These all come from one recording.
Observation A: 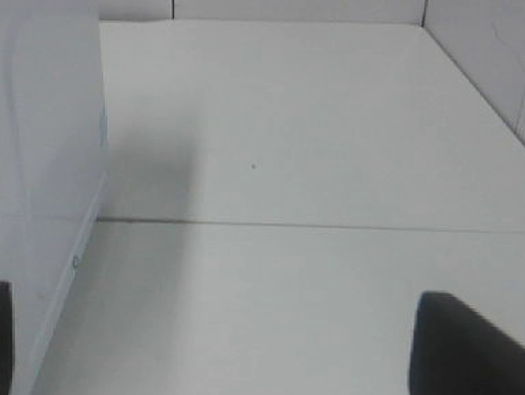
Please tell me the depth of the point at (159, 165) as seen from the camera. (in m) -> 0.627 m.
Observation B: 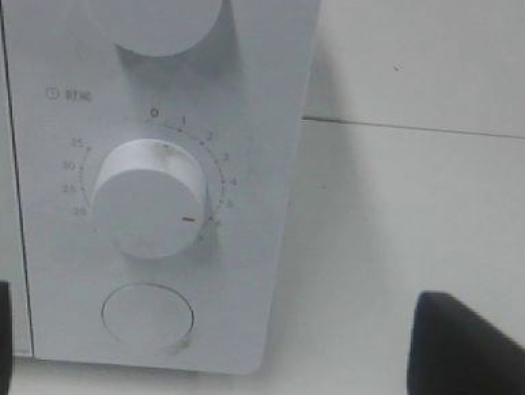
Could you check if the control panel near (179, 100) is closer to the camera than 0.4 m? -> Yes.
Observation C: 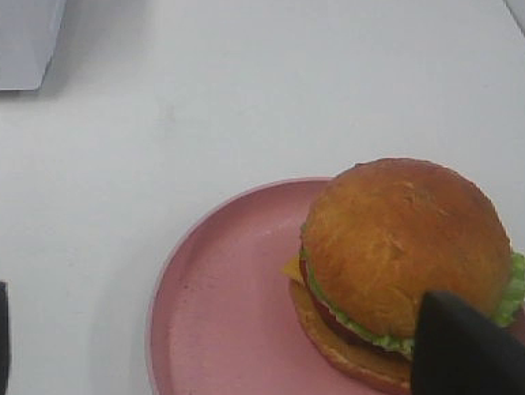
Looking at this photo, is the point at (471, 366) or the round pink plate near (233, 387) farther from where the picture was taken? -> The round pink plate near (233, 387).
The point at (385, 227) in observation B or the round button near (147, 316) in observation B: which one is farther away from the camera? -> The point at (385, 227) in observation B.
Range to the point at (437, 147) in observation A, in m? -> 0.693 m.
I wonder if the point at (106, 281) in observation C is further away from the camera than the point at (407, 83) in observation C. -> No.
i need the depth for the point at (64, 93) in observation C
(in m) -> 0.529 m.
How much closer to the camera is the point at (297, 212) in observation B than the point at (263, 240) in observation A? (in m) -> 0.124 m.
